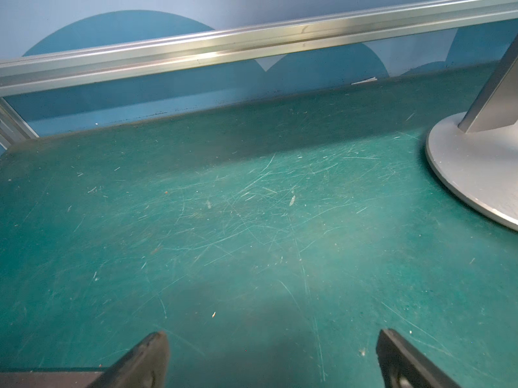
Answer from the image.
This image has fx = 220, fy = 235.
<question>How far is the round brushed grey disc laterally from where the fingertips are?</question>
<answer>right: 0.234 meters</answer>
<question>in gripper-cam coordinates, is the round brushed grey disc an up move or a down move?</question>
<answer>up</answer>
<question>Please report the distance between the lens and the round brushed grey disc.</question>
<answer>0.210 meters</answer>
